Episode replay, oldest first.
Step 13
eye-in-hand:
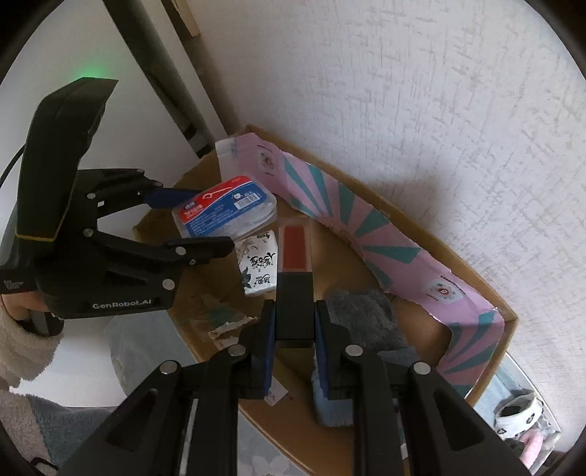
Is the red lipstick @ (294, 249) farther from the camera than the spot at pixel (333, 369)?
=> yep
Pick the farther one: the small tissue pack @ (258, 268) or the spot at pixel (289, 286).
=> the small tissue pack @ (258, 268)
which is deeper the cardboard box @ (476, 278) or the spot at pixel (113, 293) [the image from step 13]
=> the cardboard box @ (476, 278)
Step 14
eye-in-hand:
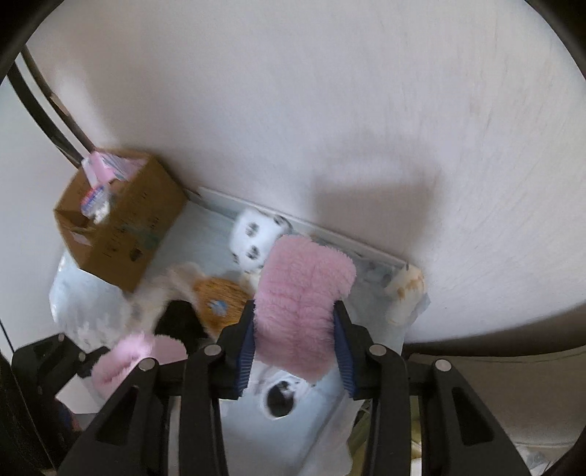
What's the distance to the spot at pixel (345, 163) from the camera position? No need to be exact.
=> 140mm
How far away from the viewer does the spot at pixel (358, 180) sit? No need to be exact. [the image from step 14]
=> 148mm
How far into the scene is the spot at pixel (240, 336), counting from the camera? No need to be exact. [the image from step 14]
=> 84mm
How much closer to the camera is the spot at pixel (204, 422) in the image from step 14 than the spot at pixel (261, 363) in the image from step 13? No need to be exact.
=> 31mm
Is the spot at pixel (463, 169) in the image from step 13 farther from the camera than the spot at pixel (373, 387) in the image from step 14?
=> yep
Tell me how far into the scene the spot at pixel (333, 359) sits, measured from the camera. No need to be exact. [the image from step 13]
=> 75mm
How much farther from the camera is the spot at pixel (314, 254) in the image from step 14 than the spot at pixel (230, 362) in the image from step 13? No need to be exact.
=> 62mm
